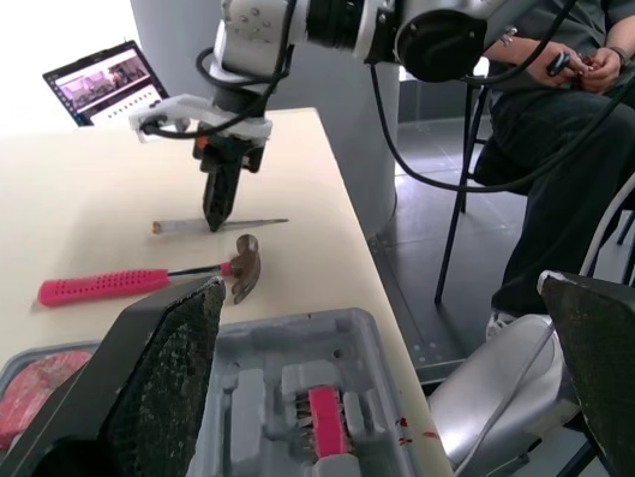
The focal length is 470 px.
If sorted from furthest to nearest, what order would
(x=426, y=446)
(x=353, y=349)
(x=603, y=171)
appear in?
1. (x=603, y=171)
2. (x=353, y=349)
3. (x=426, y=446)

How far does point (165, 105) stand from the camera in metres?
0.39

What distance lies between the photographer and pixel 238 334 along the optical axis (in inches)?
12.44

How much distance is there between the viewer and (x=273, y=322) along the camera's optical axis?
31.8 cm

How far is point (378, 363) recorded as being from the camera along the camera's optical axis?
287mm

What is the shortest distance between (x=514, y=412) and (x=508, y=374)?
31mm

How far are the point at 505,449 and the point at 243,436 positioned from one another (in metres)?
0.26

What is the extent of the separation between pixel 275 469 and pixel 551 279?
20.1 cm

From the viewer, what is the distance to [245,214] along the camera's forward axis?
473mm

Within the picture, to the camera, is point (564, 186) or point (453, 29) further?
point (564, 186)

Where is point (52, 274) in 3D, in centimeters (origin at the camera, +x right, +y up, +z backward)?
(-23.0, -3.1, -42.1)

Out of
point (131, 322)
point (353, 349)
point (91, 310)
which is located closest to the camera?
point (131, 322)

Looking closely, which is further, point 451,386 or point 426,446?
point 451,386

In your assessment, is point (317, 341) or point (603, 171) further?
point (603, 171)

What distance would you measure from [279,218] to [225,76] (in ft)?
0.48

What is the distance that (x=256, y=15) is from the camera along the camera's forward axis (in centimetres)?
33.1

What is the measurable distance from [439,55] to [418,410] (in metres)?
0.24

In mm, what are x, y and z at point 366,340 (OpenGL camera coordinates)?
(32, -66, -305)

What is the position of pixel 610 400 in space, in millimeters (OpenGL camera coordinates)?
(50, -27, -77)

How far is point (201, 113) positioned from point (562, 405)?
1.204ft

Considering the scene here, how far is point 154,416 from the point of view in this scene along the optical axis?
0.222 feet

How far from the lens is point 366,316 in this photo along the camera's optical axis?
1.037 feet

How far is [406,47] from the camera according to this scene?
32.7cm
